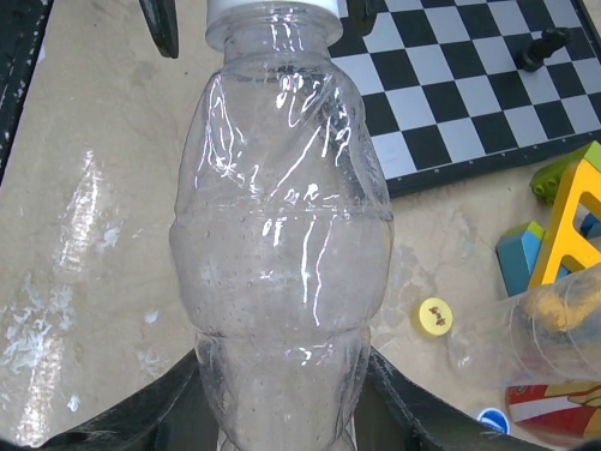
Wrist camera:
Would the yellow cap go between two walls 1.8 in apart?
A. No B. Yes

B

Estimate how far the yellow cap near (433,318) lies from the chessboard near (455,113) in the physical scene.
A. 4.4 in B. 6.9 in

B

